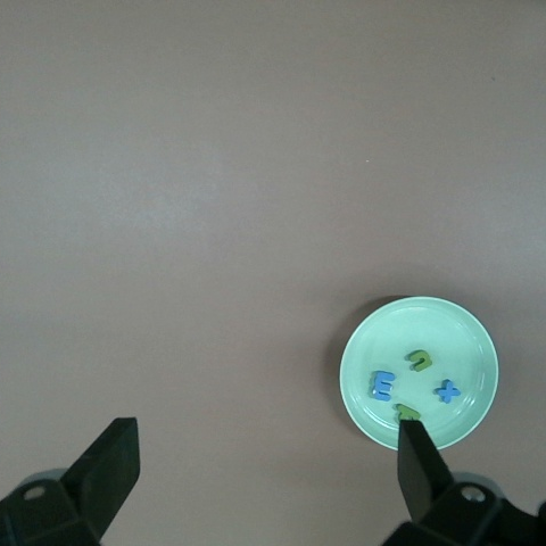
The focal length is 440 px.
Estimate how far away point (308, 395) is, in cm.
57.6
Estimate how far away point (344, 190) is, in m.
0.558
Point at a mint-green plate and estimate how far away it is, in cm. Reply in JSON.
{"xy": [432, 324], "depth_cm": 56.4}
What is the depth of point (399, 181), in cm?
55.9
